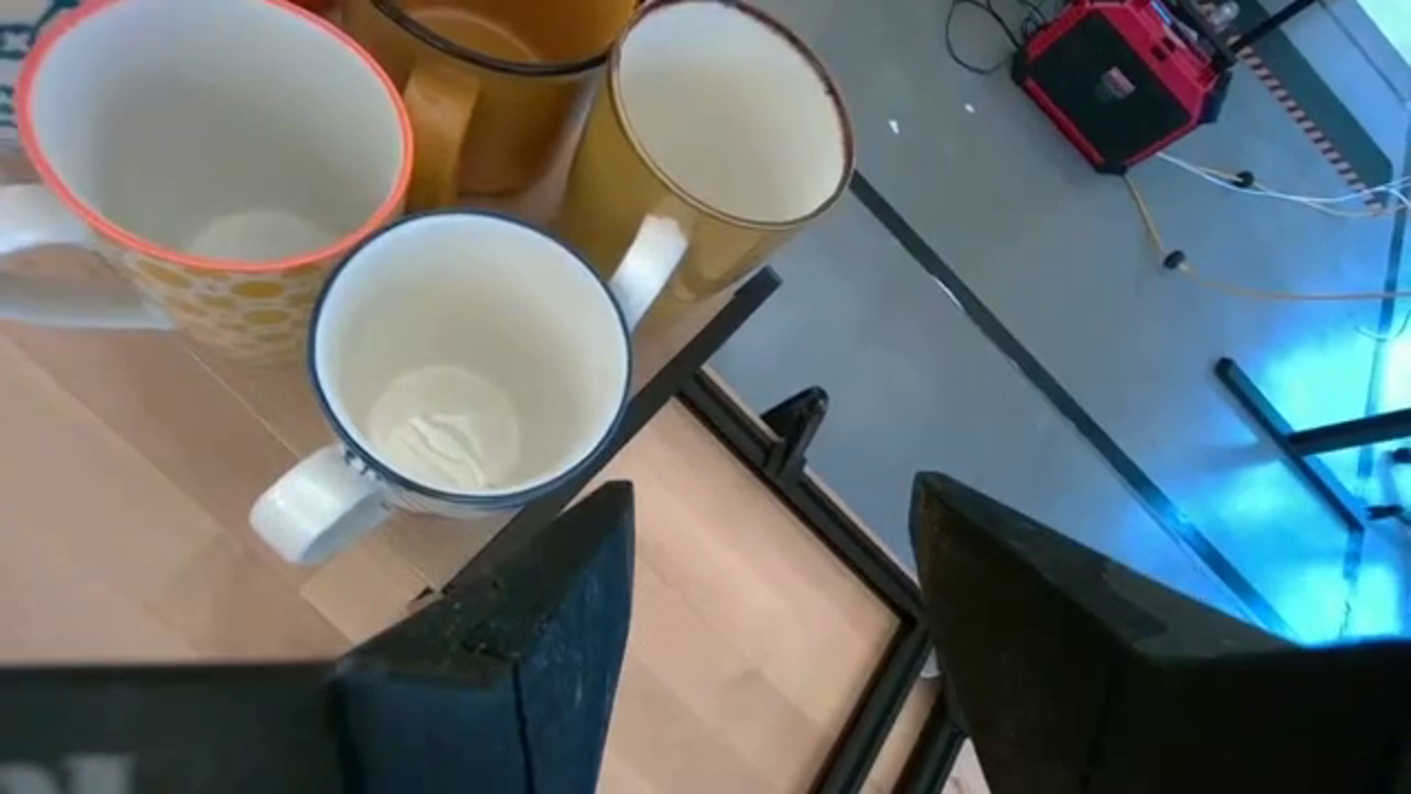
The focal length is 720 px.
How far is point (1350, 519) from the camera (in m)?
2.452
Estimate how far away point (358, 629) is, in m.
0.380
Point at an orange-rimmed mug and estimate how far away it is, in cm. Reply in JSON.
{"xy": [210, 164], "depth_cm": 23.9}
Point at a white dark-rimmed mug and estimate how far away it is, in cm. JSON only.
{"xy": [470, 362], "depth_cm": 24.5}
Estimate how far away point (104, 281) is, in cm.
21.0
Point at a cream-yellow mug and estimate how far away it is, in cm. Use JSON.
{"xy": [728, 133], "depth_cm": 24.7}
